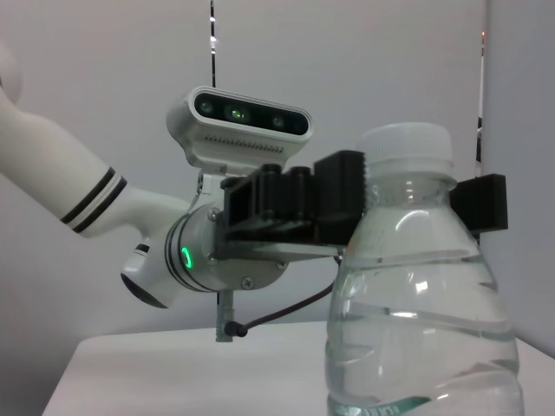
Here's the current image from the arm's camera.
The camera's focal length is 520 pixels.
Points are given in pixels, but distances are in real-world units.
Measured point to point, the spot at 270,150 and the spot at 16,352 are 56.9 centimeters apart.
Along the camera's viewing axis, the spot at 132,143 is 74.5 centimeters out.
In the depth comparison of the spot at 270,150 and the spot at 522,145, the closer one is the spot at 270,150.
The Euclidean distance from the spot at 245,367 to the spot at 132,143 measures 34.7 centimeters.
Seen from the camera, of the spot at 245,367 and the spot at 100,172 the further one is the spot at 245,367.
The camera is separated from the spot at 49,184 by 39.6 centimeters.
